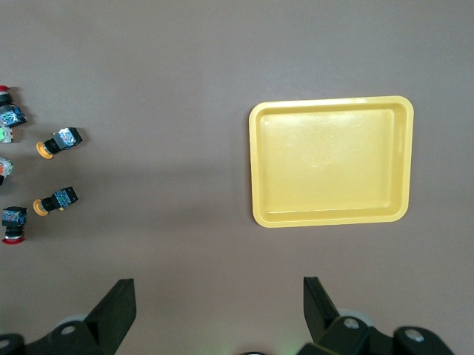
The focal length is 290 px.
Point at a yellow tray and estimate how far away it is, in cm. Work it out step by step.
Pixel: (330, 220)
Edges: (250, 165), (411, 158)
Apparent size = √((411 − 250)² + (165 − 158)²) = 161 px
True size ≈ 33.6 cm
Depth = focal length × true size ÷ apparent size = 290 × 33.6 ÷ 161 = 60.5 cm
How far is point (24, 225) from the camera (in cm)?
63.6
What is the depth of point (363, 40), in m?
0.571
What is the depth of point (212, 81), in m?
0.588
